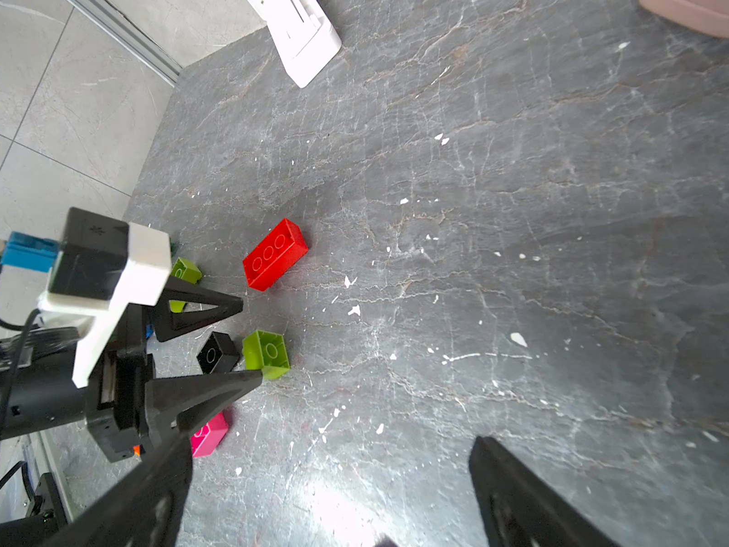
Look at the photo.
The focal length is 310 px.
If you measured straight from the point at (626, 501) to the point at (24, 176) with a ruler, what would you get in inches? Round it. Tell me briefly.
I'd say 34 inches.
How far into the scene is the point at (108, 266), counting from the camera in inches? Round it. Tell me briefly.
It's about 5 inches away.
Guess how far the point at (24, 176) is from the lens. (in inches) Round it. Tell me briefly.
20 inches.
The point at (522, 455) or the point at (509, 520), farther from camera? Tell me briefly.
The point at (522, 455) is farther.
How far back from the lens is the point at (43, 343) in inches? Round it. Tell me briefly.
The depth is 6 inches.
